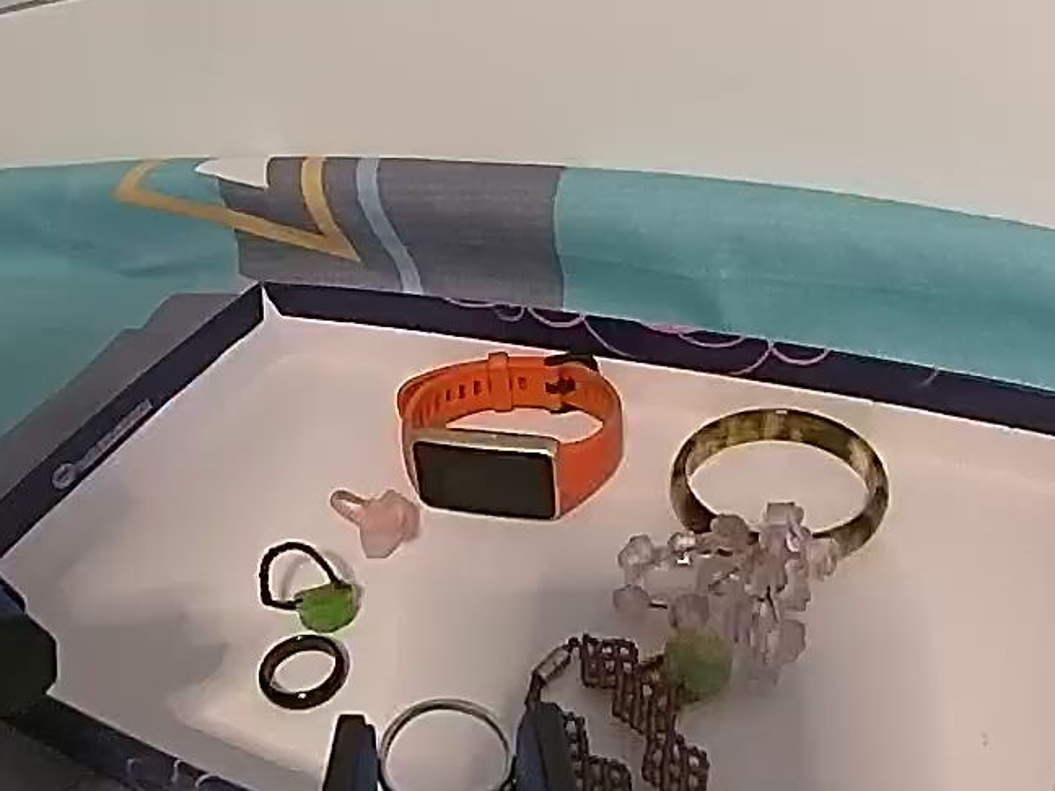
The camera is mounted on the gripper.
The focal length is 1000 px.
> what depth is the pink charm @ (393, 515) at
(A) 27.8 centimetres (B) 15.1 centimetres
(A)
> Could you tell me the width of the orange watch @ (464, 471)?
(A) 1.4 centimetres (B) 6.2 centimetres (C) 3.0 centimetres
(B)
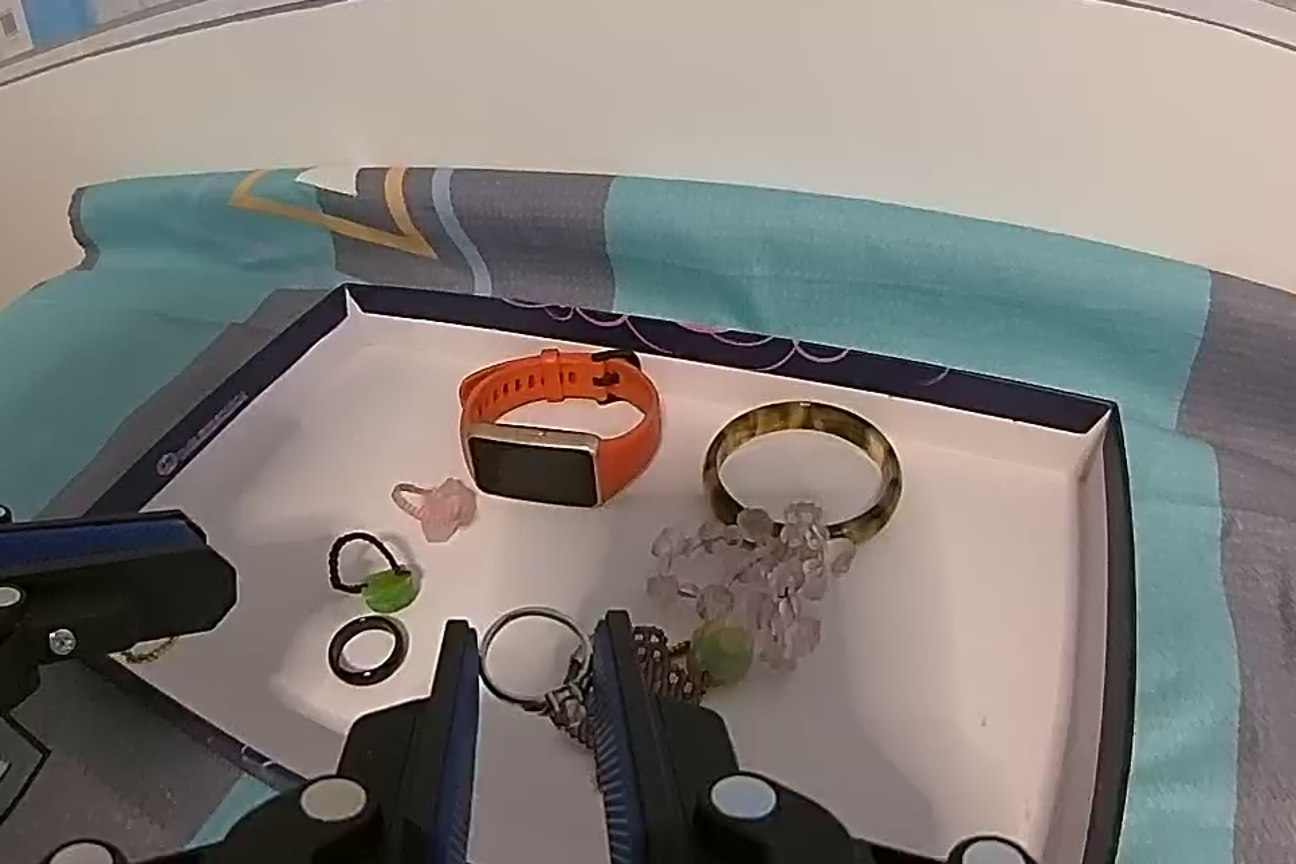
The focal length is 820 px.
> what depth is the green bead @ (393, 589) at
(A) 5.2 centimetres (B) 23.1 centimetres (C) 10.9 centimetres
(B)
